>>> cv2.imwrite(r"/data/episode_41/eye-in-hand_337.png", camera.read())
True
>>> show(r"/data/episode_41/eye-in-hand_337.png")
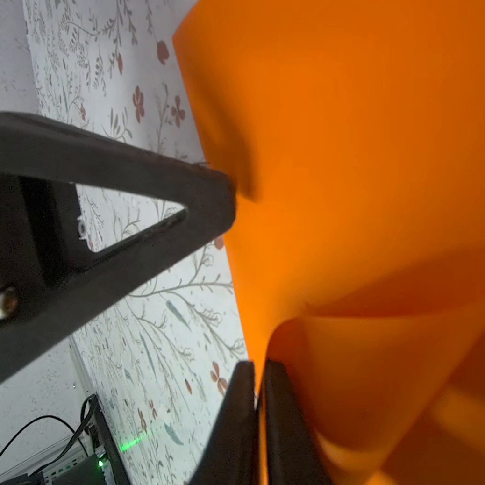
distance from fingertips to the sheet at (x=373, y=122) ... 7.6 cm
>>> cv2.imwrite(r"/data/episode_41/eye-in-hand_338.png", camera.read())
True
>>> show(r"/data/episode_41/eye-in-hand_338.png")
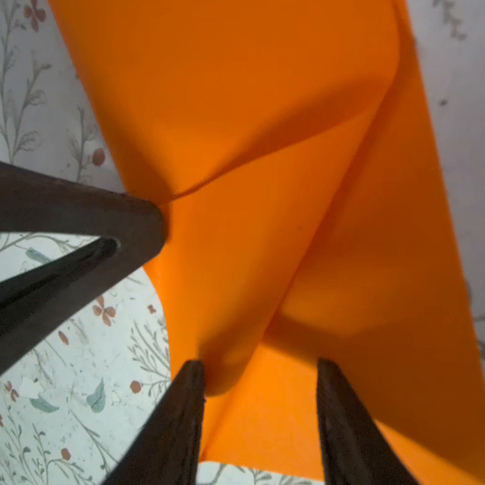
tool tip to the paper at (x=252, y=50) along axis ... 2.9 cm
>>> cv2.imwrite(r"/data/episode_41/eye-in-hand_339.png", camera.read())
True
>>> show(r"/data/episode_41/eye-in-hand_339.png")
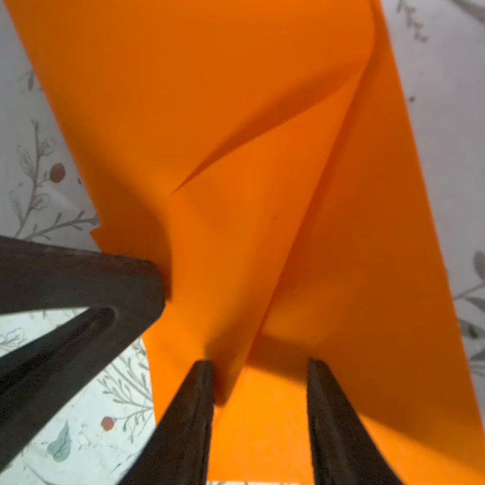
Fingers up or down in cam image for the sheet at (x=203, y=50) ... up
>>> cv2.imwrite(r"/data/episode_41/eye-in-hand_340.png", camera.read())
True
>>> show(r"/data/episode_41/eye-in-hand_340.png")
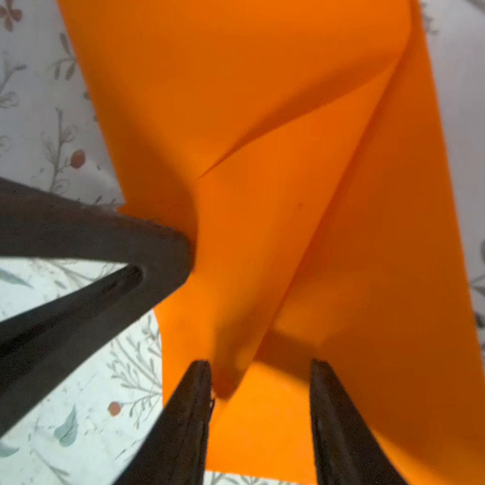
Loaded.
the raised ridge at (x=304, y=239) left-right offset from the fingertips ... 1.4 cm to the right
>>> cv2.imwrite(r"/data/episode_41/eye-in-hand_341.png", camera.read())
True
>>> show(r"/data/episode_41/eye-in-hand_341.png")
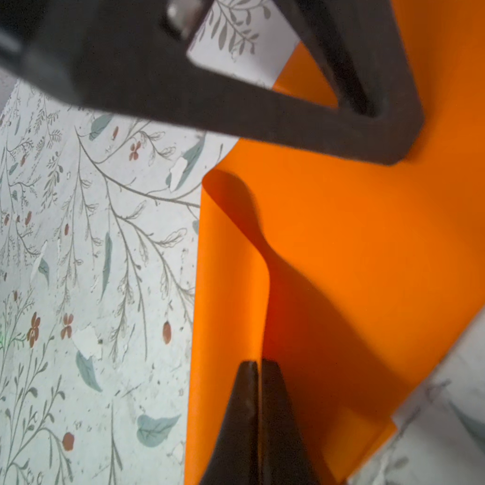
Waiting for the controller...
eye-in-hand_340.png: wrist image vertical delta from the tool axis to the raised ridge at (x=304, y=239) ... 3.7 cm up
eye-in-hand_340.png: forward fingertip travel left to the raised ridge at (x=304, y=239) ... 1.6 cm
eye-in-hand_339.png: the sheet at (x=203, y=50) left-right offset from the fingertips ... 1.5 cm to the left
